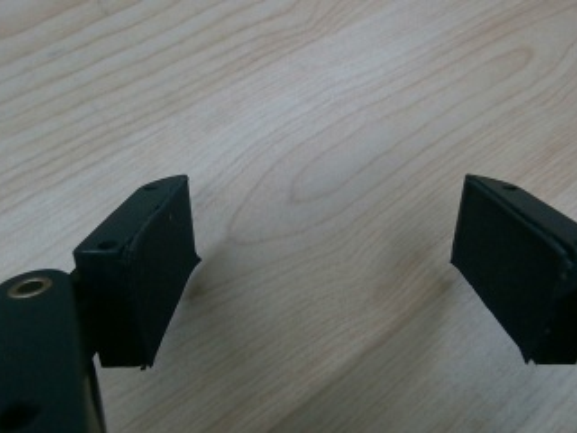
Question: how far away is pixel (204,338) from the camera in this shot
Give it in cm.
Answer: 10.0

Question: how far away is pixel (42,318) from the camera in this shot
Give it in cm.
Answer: 6.2

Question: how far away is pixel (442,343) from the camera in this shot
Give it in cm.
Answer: 9.9

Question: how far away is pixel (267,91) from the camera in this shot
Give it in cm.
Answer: 13.0

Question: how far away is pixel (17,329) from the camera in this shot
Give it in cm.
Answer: 6.0

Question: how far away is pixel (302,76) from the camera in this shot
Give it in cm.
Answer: 13.3

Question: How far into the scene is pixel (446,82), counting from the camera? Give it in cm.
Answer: 13.2

